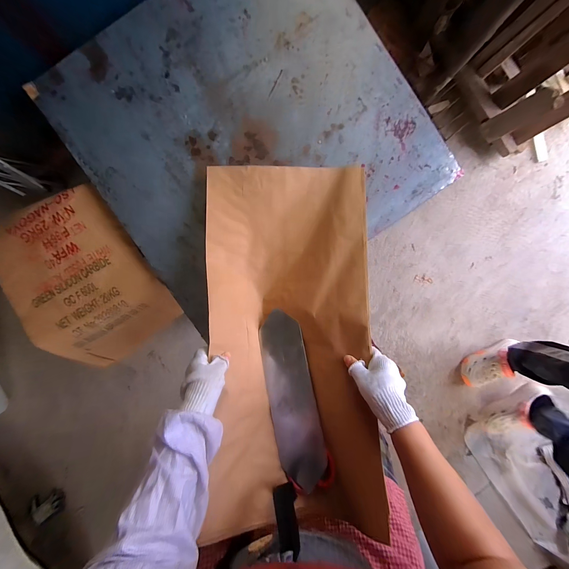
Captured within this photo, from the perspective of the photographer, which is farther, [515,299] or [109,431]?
[109,431]

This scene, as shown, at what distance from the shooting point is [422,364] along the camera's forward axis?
114.1cm

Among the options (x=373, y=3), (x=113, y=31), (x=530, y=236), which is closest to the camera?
(x=113, y=31)

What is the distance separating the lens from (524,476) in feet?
3.811

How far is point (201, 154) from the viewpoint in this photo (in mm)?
646

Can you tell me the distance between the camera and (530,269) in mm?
1135

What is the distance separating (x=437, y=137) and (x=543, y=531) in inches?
69.68

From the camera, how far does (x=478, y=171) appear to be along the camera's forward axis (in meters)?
1.111

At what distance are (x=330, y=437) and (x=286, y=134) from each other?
68.9cm

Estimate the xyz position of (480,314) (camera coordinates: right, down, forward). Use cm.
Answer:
(86.8, 13.3, 113.9)

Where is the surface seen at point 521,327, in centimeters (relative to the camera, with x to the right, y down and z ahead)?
(105.8, 19.4, 114.8)

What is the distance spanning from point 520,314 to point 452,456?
709 millimetres

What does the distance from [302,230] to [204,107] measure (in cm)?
39.5

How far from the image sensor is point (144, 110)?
634 mm

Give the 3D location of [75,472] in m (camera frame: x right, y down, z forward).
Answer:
(-0.996, 0.898, 1.230)

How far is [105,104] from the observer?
624mm

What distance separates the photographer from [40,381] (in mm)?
1199

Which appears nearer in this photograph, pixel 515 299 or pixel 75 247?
pixel 75 247

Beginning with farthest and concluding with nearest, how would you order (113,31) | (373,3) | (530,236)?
1. (530,236)
2. (373,3)
3. (113,31)

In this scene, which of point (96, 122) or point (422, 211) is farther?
point (422, 211)

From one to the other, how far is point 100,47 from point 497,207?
1496mm

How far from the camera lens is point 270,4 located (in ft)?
2.045

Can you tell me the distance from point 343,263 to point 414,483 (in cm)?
37.2
